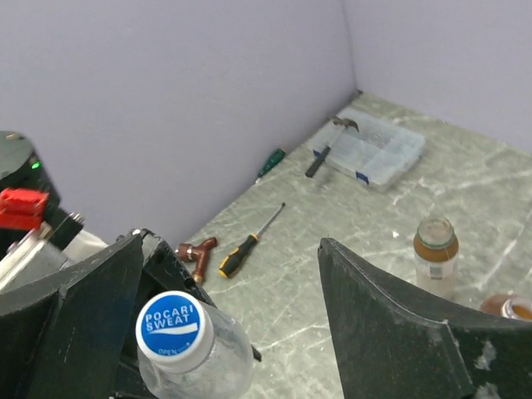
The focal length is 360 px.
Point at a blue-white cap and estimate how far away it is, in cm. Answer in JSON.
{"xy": [173, 324], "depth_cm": 14.7}
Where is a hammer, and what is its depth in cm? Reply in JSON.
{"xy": [190, 253], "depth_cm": 75.7}
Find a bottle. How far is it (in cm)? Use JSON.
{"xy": [195, 352], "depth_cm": 14.4}
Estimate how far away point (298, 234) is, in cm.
71.1
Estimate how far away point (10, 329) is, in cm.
6.7
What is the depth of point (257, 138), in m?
0.83
